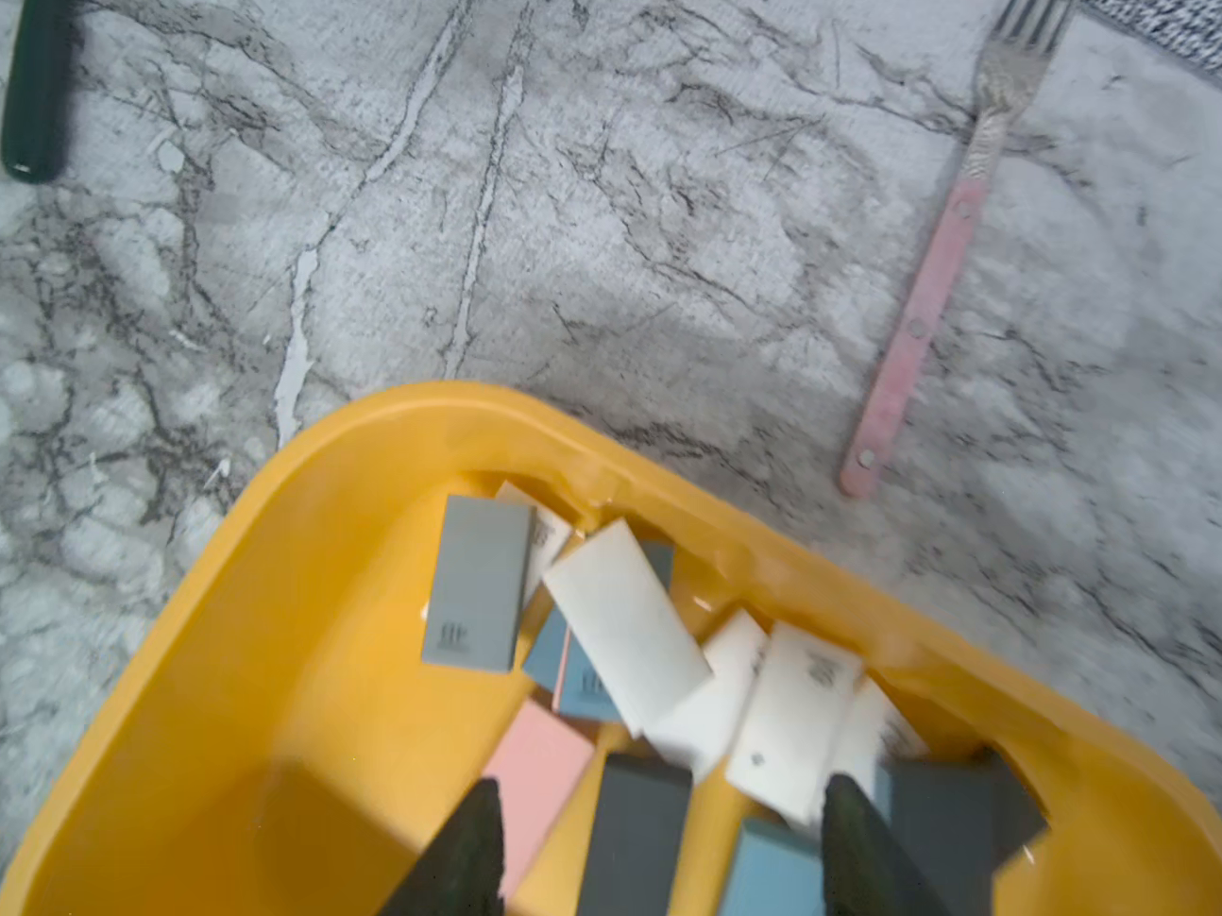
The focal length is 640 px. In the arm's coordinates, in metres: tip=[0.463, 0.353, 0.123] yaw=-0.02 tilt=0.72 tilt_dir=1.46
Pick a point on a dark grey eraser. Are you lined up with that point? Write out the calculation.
Dark grey eraser: at (633, 852)
Spot straight below the gripper: (646, 733)
Gap right in the picture ≈ -0.003 m
Gap up in the picture ≈ -0.027 m
Picture right, in the arm's axes = (cos(yaw), sin(yaw)) = (cos(-0.02), sin(-0.02)) = (1.000, -0.020)
Picture up, in the arm's axes = (-sin(yaw), cos(yaw)) = (0.020, 1.000)
Move = gap right × picture right + gap up × picture up = -0.003 × (1.000, -0.020) + (-0.027) × (0.020, 1.000) = (-0.004, -0.027) m
New position = tip + move = (0.463, 0.353) + (-0.004, -0.027) = (0.459, 0.326) m
Distance to move = √((-0.004)² + (-0.027)²) = 0.027 m
Lined up (within 0.02 m)? 0.027 ≥ 0.02, so no
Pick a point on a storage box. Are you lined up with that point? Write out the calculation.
Storage box: at (156, 839)
Spot straight below the gripper: (646, 733)
Gap right in the picture ≈ -0.117 m
Gap up in the picture ≈ -0.019 m
Picture right, in the arm's axes = (cos(yaw), sin(yaw)) = (cos(-0.02), sin(-0.02)) = (1.000, -0.020)
Picture up, in the arm's axes = (-sin(yaw), cos(yaw)) = (0.020, 1.000)
Move = gap right × picture right + gap up × picture up = -0.117 × (1.000, -0.020) + (-0.019) × (0.020, 1.000) = (-0.117, -0.017) m
New position = tip + move = (0.463, 0.353) + (-0.117, -0.017) = (0.346, 0.336) m
Distance to move = √((-0.117)² + (-0.017)²) = 0.118 m
Lined up (within 0.02 m)? 0.118 ≥ 0.02, so no
